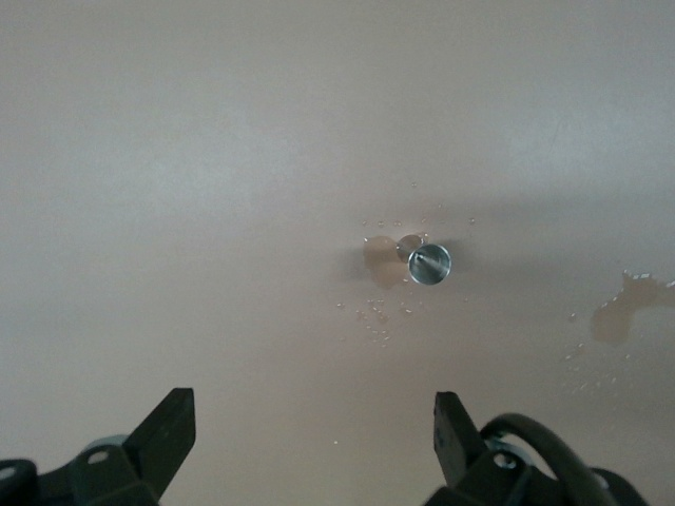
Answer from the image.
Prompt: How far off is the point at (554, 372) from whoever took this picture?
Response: 60.6 cm

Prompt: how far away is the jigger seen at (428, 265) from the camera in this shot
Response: 46.6 cm

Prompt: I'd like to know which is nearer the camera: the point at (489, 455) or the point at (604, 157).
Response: the point at (489, 455)

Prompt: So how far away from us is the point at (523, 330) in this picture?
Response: 59.5 cm

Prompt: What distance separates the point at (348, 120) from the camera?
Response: 54.7 cm

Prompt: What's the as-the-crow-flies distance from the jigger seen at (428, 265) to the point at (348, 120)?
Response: 22.7 cm

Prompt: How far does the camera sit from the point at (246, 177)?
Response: 56.0 cm

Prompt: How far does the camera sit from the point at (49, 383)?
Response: 61.4 cm

